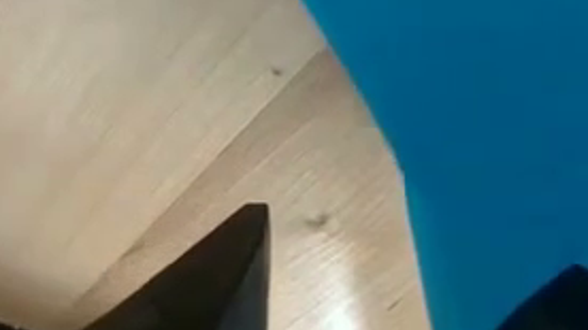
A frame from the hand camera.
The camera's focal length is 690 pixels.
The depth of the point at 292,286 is 172mm.
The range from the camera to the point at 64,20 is 111mm.
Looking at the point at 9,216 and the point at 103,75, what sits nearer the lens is the point at 103,75.
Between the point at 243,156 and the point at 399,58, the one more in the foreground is the point at 399,58.
